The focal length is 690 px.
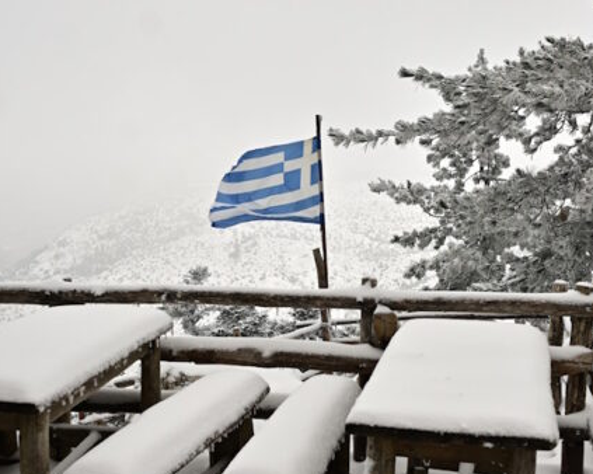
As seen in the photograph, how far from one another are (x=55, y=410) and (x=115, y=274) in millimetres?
38319

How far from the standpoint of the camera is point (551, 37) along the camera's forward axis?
11.3 m

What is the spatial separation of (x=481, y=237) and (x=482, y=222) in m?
0.37

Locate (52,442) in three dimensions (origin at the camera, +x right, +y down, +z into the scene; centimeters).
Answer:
(-176, 148, 507)

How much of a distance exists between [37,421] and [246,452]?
3.36 feet

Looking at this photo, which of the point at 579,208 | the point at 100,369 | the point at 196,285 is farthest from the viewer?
the point at 579,208

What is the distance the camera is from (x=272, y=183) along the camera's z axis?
8.41 meters

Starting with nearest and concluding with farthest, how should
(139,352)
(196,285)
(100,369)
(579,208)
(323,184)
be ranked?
(100,369)
(139,352)
(196,285)
(323,184)
(579,208)

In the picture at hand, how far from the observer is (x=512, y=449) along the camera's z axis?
9.78ft

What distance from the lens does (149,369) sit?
4.93m

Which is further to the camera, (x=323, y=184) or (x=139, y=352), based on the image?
(x=323, y=184)

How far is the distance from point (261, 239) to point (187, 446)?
36097 mm

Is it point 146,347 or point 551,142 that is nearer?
point 146,347

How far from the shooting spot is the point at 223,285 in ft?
17.6

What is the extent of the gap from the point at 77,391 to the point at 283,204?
4913 mm

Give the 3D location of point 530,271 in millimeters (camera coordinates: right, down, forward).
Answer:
(4166, 612, 12203)

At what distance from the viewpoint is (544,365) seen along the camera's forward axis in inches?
142

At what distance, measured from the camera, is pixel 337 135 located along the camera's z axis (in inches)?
478

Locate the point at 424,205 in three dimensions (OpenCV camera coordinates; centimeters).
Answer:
(233, -57, 1260)

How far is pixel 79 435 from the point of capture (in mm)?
5027

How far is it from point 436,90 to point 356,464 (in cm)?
836

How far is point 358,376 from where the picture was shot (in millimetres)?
4920
